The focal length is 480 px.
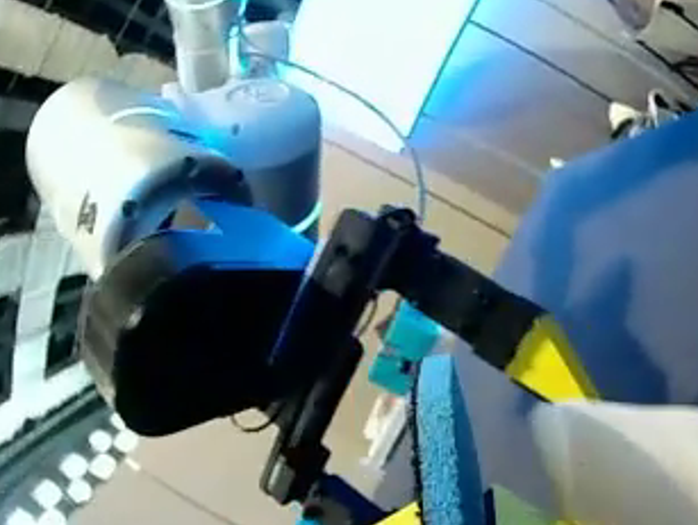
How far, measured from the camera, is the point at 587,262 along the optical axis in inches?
17.65

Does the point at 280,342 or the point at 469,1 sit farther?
the point at 469,1

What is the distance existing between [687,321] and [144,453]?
2.771 meters

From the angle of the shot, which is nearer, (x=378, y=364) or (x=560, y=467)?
(x=560, y=467)

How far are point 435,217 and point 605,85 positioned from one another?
990 millimetres

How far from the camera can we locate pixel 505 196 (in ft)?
6.900

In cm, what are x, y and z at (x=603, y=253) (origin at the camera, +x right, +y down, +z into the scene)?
(24.2, -1.2, 41.5)

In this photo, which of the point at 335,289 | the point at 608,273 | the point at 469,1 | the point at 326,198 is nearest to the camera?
the point at 335,289

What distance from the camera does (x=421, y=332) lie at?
5.472 ft

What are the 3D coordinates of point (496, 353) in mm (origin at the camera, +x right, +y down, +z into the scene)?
(45, 28, 140)

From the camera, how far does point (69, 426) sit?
17.599 ft

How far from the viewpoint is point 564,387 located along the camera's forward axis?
0.128 meters

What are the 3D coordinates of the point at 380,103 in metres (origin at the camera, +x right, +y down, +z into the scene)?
(0.107, -0.656, 1.916)

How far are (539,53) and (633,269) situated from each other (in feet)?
5.818

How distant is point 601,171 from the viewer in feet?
1.835

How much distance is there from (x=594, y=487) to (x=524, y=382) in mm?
58

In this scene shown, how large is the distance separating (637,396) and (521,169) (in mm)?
1936

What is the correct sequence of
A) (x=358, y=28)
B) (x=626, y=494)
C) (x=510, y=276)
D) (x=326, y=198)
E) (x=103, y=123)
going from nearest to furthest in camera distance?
(x=626, y=494)
(x=103, y=123)
(x=510, y=276)
(x=358, y=28)
(x=326, y=198)

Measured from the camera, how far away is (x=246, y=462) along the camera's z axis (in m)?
2.522

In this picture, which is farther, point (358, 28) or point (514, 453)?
point (358, 28)

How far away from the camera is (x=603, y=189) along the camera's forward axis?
51.0 centimetres

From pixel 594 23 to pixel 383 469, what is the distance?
2024mm

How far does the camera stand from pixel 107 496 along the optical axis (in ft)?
6.922
